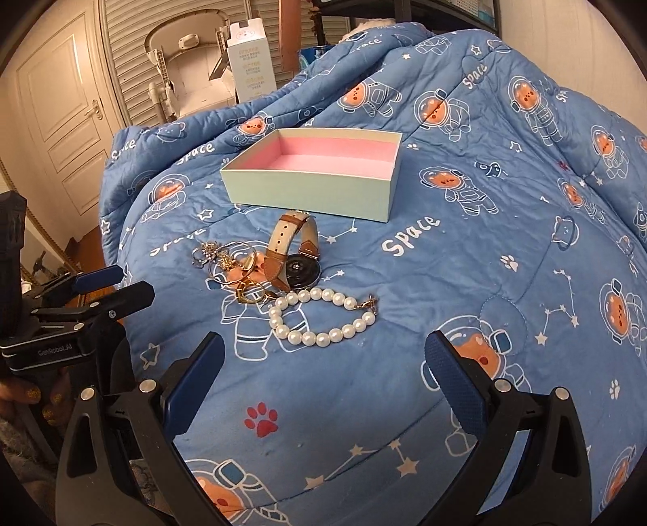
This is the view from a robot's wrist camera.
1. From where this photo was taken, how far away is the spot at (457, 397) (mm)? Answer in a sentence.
Relative to the camera, the spot at (457, 397) sits at a depth of 72 millimeters.
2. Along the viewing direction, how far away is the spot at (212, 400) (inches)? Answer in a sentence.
In camera coordinates, the spot at (212, 400) has a depth of 5.2 inches.
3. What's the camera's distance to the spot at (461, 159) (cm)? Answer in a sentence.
From the lens, the spot at (461, 159) is about 33.9 centimeters away.
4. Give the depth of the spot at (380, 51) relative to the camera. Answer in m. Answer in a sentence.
The distance between the lens and the spot at (380, 51) is 0.364 meters.
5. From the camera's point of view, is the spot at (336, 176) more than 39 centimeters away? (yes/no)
No.
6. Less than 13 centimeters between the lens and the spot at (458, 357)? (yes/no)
Yes.
